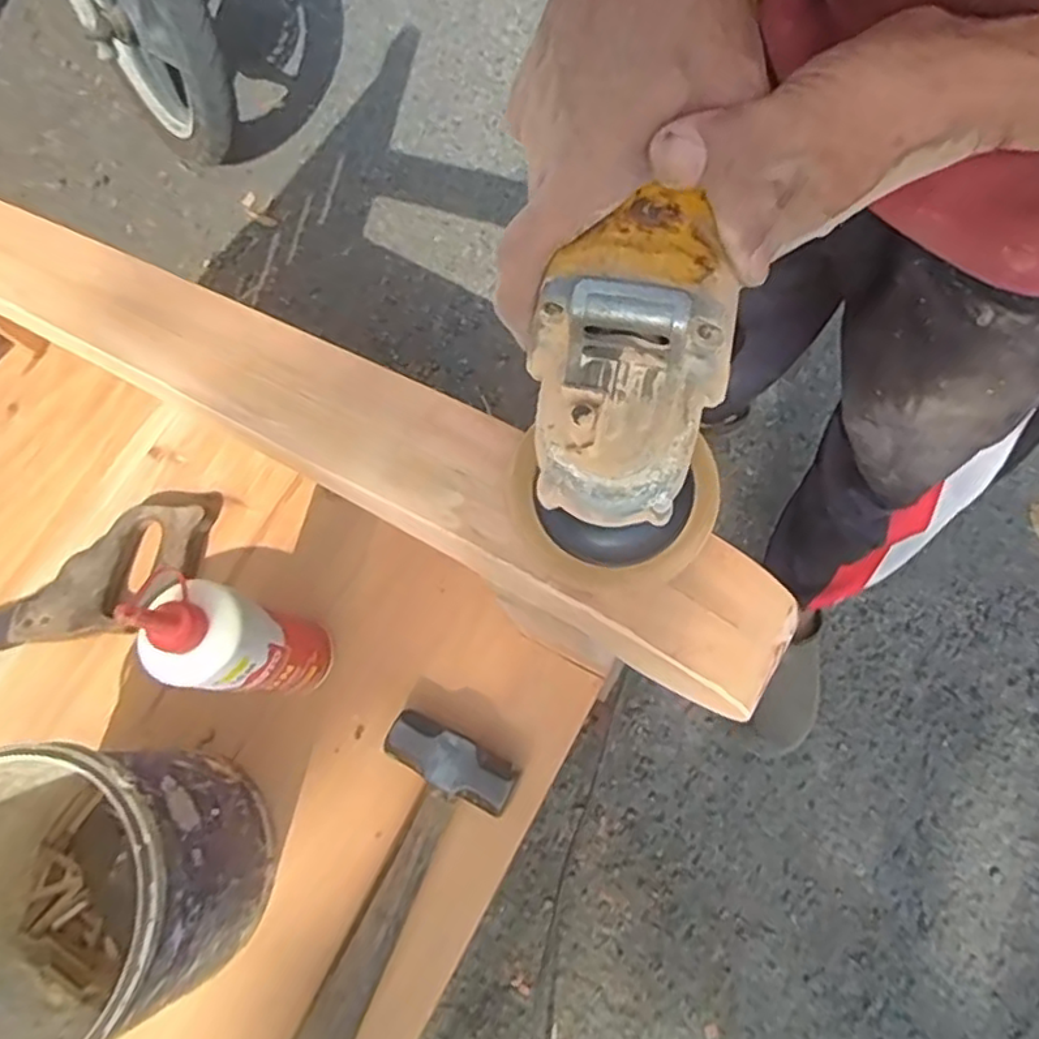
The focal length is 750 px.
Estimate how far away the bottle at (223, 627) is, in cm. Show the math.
Edge pixels: (114, 614), (331, 643)
Real span ≈ 15.6 cm
Span in the image = √((331 - 114)² + (643 - 614)²) = 219 px
Distance from the camera = focal length × real span / span in the image = 750 × 15.6 / 219 = 53.4 cm
